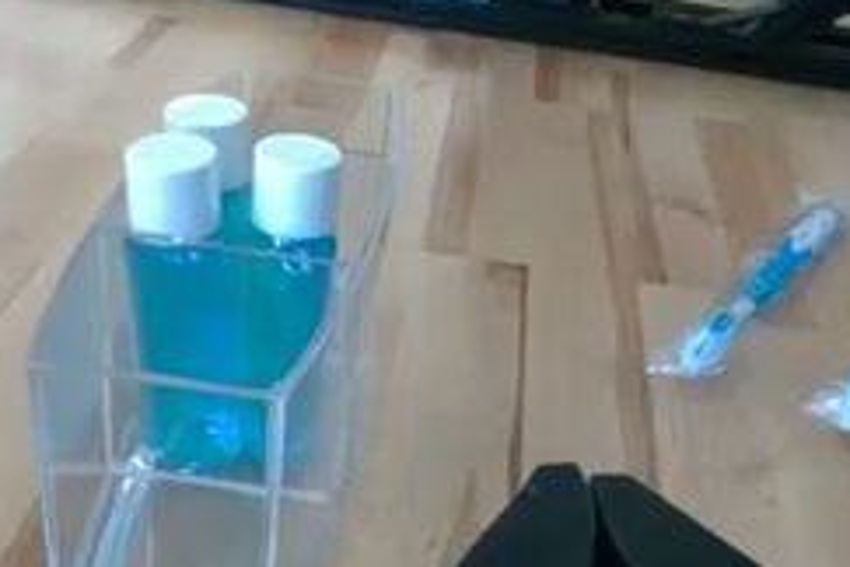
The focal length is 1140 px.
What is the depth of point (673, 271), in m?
0.434
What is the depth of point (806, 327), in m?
0.410
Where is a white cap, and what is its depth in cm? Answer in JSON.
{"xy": [169, 155], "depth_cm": 26.4}
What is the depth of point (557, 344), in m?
0.371
